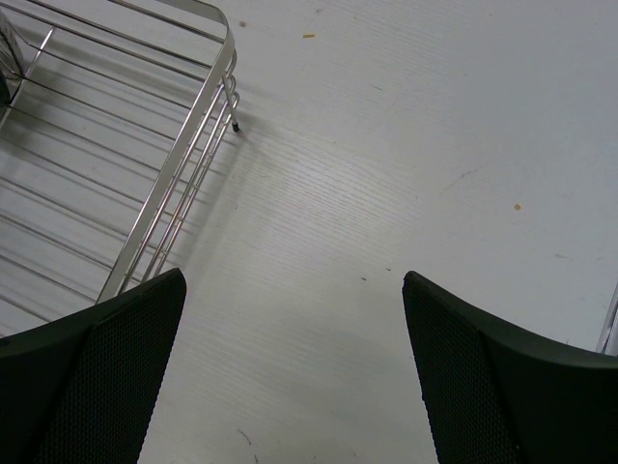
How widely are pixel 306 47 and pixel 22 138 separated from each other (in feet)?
0.944

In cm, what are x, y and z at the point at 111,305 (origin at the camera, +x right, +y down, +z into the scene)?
(-5.4, 1.9, 10.3)

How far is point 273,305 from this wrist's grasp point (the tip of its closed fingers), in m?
0.180

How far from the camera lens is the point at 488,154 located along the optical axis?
32.8cm

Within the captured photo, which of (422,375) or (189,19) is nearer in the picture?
(422,375)

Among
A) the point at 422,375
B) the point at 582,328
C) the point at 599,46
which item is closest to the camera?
the point at 422,375

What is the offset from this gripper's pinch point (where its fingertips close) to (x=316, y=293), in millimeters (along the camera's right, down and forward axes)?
(12, 31, 172)

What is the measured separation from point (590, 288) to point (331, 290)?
21.2cm

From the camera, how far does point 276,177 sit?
339 mm

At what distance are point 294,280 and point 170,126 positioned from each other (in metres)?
0.187

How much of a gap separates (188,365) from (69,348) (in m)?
0.263

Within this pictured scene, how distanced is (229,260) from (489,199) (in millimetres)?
230

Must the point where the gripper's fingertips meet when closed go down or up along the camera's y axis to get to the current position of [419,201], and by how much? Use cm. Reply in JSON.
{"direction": "up", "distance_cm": 4.8}

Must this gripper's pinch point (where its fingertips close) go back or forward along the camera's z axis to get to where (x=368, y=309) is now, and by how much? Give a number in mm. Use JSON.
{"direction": "forward", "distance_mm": 167}

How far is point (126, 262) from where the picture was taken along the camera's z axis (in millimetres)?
226

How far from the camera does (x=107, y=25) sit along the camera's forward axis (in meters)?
0.374

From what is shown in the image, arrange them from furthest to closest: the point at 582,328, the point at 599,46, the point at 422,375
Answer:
1. the point at 599,46
2. the point at 582,328
3. the point at 422,375

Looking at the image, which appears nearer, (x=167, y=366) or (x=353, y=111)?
(x=167, y=366)

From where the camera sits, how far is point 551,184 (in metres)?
0.321

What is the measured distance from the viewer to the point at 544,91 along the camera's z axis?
13.09 inches

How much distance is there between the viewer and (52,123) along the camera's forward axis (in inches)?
14.26

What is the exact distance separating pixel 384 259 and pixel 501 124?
15.9 centimetres

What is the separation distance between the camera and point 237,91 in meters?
0.354

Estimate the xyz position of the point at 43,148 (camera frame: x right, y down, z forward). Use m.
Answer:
(-0.255, -0.086, 0.360)

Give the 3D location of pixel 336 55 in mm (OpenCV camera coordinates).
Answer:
(25, -170, 352)

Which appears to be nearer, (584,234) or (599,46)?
(584,234)

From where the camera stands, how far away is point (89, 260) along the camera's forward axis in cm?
34.1
